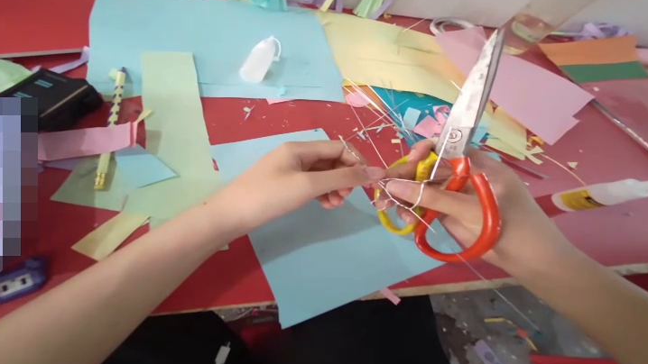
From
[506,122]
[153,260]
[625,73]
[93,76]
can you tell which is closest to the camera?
[153,260]

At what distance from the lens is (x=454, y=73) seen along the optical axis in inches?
17.11

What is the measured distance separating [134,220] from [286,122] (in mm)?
195

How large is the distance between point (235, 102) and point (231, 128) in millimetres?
48

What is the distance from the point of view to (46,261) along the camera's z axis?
0.648 feet

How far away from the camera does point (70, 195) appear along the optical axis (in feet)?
0.72

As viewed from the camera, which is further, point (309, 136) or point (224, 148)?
point (309, 136)

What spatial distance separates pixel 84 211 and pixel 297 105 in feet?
0.83

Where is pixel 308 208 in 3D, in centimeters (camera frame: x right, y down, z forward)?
(-1.6, 3.1, 27.7)

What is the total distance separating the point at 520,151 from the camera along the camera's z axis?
408mm

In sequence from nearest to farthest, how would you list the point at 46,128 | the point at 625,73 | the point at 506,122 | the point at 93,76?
the point at 46,128 < the point at 93,76 < the point at 506,122 < the point at 625,73

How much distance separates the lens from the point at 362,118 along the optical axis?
1.160 feet

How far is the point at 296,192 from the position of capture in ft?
0.60

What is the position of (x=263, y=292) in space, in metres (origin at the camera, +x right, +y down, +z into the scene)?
(-0.049, 0.111, 0.235)

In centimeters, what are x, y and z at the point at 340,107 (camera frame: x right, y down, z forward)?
(1.9, -12.2, 35.2)

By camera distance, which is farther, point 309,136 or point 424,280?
point 309,136

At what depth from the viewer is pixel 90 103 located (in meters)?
0.24

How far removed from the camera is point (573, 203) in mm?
364

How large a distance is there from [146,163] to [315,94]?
0.722ft

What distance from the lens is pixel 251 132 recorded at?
0.30 m

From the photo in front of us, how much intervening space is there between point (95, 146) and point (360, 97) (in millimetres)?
303

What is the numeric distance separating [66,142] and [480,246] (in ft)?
1.12

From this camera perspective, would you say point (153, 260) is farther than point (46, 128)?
No
